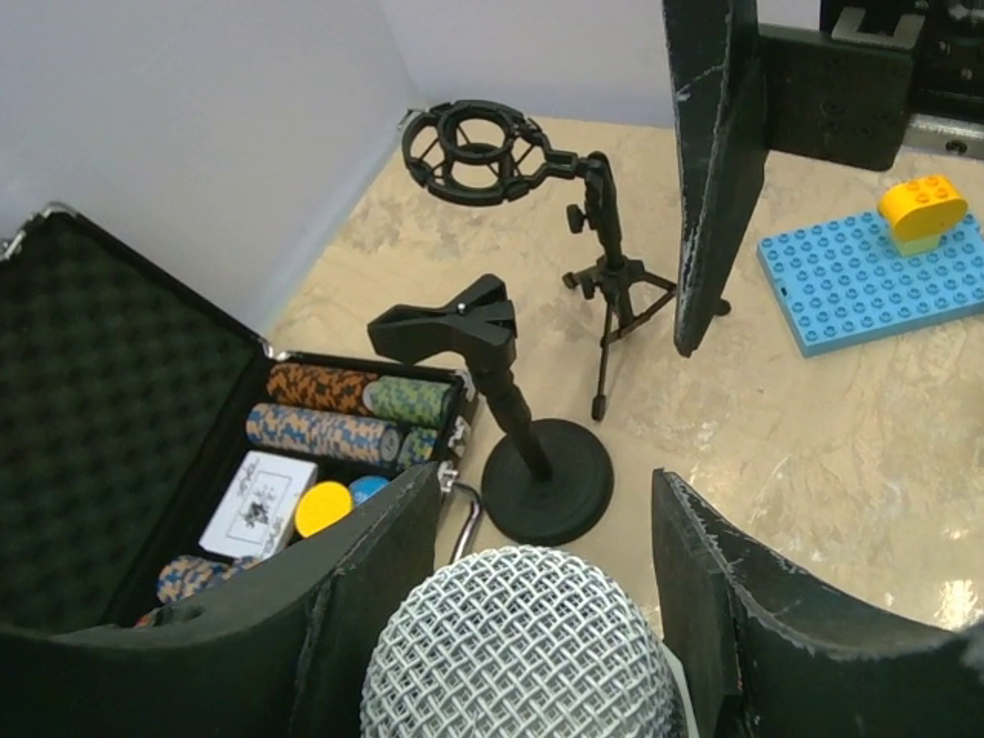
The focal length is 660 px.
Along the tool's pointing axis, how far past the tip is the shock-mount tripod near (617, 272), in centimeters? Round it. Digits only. 33
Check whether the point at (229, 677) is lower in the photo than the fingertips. yes
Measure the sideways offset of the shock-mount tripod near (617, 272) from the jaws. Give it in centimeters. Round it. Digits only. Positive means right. +4
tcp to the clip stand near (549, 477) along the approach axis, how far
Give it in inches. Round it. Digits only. 8
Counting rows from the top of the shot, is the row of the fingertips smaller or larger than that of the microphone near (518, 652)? smaller
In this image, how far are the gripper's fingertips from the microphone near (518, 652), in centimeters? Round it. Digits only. 6
